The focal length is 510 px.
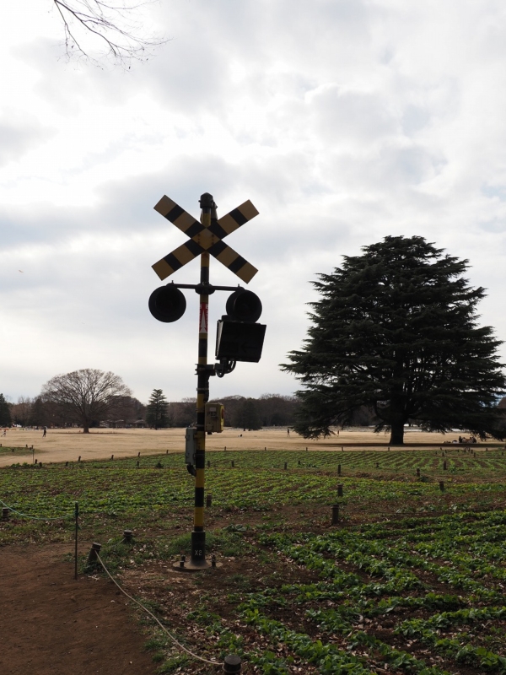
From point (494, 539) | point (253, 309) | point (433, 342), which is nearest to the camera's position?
point (253, 309)

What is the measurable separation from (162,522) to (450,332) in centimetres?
4047

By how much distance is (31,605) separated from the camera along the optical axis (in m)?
6.52

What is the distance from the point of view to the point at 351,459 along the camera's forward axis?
31516 mm

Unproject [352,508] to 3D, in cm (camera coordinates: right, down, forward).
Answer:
(244, 421, 1262)

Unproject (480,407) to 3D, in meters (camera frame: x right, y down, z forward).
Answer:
(20.66, 6.32, 46.59)

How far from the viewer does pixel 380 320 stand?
164 feet

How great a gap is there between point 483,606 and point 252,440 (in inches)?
2145

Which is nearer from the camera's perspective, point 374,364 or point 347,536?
point 347,536

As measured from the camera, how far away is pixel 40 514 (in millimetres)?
12617

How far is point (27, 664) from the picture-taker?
4.96 metres

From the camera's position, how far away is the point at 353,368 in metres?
49.3

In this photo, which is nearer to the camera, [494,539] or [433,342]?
[494,539]

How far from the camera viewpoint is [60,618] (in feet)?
19.8

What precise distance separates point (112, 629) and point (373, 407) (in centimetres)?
4663

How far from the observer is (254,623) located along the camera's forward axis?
5715mm

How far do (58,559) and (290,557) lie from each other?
387cm

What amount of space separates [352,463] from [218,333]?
76.0 feet

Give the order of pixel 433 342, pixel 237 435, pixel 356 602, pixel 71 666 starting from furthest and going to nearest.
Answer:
pixel 237 435 > pixel 433 342 > pixel 356 602 > pixel 71 666

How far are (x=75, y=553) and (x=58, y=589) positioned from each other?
0.89 metres

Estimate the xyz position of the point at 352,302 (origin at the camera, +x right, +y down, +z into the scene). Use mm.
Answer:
(9718, -3404, 49844)

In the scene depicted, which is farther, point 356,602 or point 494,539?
point 494,539

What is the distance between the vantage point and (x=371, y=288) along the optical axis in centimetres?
5038
